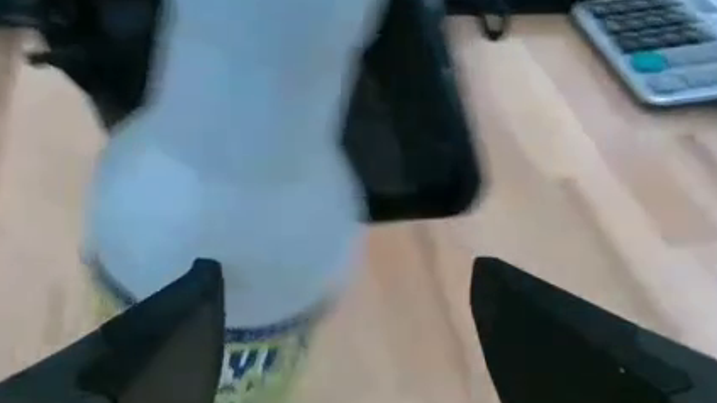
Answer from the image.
What distance separates the spot at (478, 254) from the spot at (561, 33) (meters)? Answer in JSON. Answer: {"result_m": 0.229}
Range to the spot at (561, 33) (meters)? Answer in JSON. Answer: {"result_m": 0.432}
Is the spot at (222, 41) or the spot at (682, 102) the nearer one? Answer in JSON. Answer: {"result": "spot at (222, 41)"}
Need the closer of the spot at (226, 244) and the spot at (478, 254) to the camera. Answer in JSON. Answer: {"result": "spot at (226, 244)"}
From the camera, how far is the spot at (385, 390) (meters)? Answer in JSON. Answer: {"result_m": 0.240}
how far away is the spot at (577, 232) from the camera in this shot
I need it in meters. Answer in JSON. Answer: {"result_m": 0.313}
